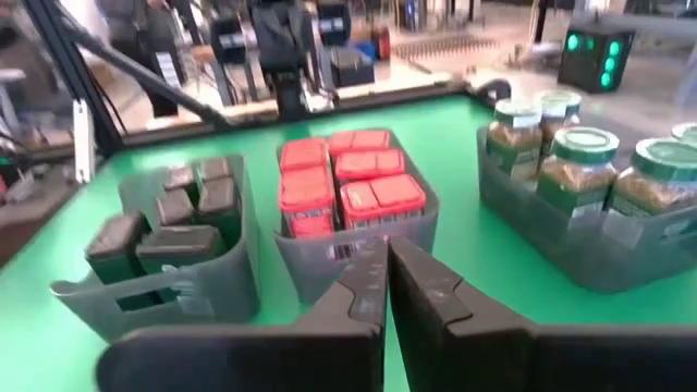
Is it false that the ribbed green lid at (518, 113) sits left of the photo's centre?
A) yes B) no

A

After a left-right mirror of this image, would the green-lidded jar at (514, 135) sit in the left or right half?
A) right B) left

B

